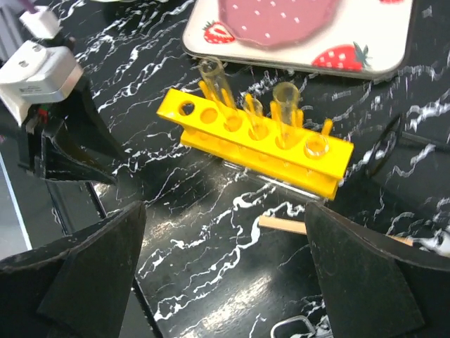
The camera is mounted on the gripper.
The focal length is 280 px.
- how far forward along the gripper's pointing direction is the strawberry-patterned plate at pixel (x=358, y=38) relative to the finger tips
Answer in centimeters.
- around 33.6 centimeters
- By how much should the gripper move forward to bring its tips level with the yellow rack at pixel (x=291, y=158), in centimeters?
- around 11.6 centimeters
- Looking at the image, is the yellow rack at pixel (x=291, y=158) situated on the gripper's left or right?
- right
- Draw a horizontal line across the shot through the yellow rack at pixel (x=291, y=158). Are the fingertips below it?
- yes
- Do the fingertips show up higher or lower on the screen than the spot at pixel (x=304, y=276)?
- higher
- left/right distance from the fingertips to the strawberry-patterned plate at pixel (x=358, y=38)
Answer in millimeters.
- right by 201 millimeters
